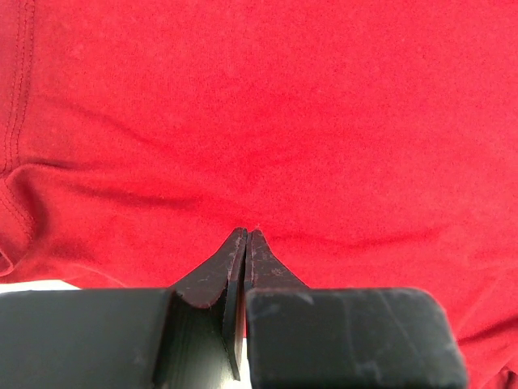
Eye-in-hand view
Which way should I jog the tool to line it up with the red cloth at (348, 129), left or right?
right
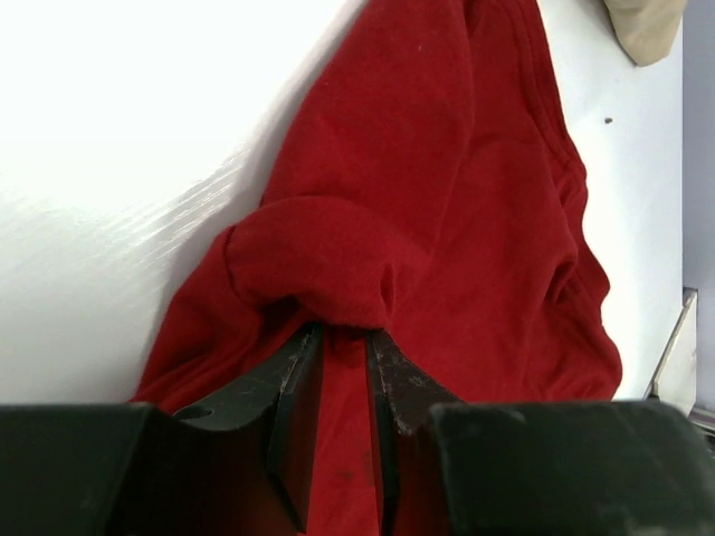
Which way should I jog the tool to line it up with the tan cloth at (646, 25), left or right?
right
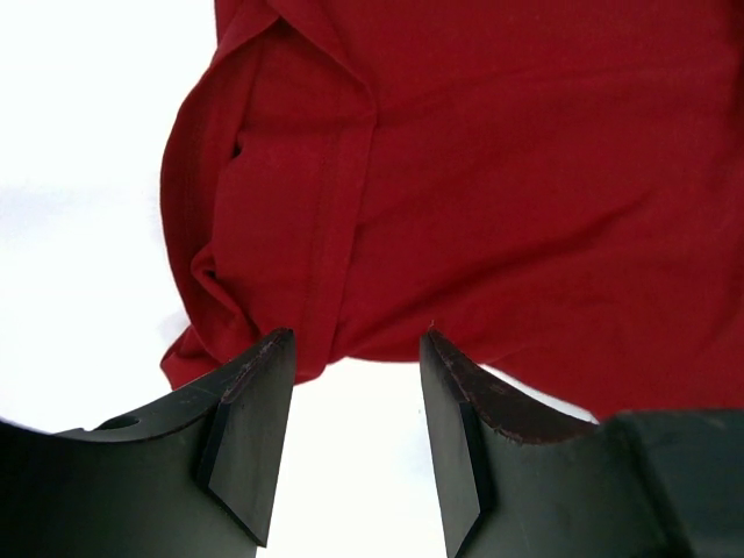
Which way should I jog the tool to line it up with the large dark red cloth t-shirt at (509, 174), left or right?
right
